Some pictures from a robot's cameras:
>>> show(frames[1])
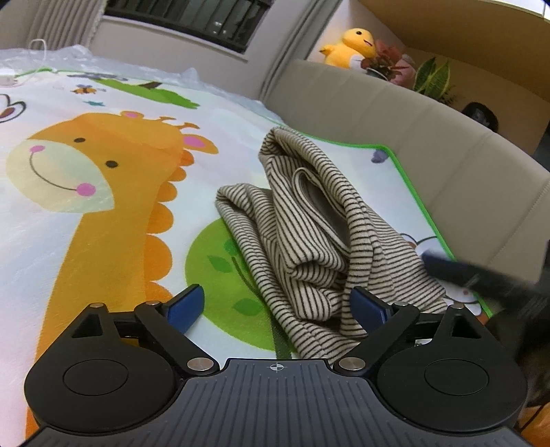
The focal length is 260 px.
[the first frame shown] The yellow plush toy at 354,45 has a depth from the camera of 98 centimetres.
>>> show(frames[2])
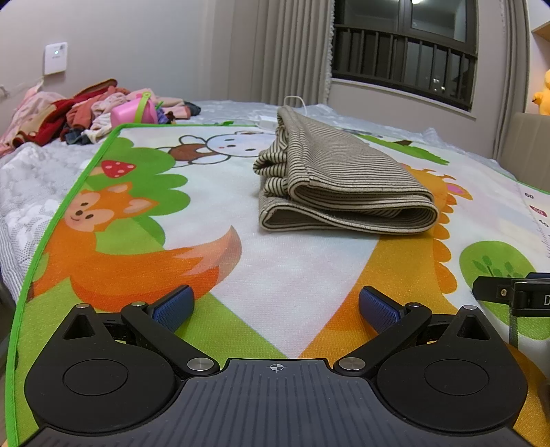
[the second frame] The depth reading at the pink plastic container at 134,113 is 44 centimetres.
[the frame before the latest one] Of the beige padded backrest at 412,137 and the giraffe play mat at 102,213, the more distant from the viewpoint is the beige padded backrest.
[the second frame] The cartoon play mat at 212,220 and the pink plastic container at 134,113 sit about 40 centimetres from each other.
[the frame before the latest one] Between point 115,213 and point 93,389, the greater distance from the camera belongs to point 115,213.
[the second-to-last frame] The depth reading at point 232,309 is 15 centimetres.
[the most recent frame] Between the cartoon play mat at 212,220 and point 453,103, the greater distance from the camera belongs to point 453,103.
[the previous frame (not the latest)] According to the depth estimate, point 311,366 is 6 centimetres from the camera.
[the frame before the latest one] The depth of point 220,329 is 14 centimetres.
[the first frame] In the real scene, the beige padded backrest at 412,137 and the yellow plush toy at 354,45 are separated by 80 centimetres, point to point.
